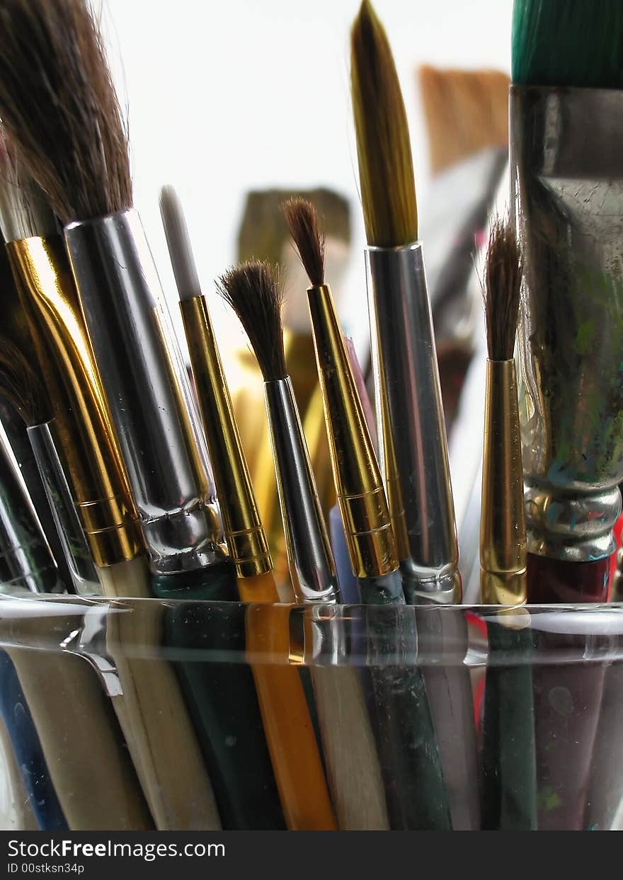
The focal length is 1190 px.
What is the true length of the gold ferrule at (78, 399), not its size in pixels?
5.0 centimetres
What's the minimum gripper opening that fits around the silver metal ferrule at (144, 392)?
1.2 centimetres
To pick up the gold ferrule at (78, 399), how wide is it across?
0.8 centimetres
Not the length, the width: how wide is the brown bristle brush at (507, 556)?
0.6 centimetres
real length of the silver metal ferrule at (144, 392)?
5.3 centimetres
